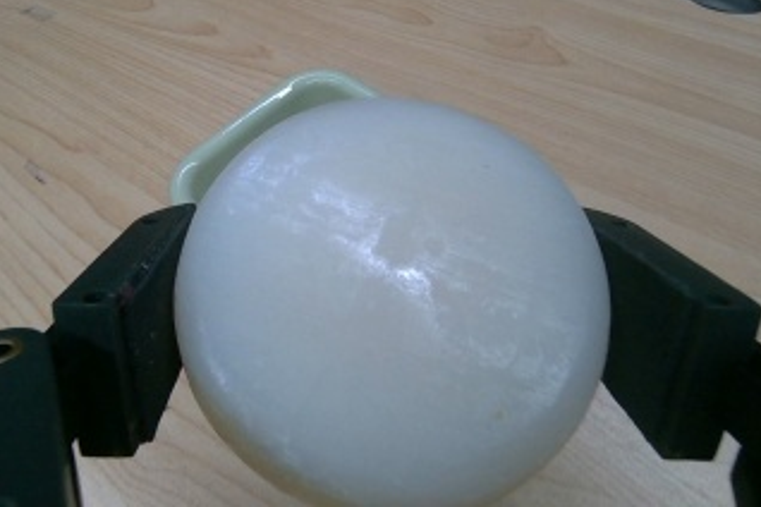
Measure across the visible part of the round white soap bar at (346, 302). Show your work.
Actual size ≈ 6.1 cm
Opposite edges: (178, 302), (606, 302)
Size in pixels = 606 − 178 = 428 px
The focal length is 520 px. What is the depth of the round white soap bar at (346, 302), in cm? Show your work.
Distance = focal length × actual size / size in pixels = 520 × 6.1 / 428 = 7.4 cm
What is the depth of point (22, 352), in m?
0.06
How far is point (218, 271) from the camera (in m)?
0.07
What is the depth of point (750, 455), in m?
0.07
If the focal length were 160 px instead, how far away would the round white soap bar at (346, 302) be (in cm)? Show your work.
Distance = focal length × actual size / size in pixels = 160 × 6.1 / 428 = 2.3 cm
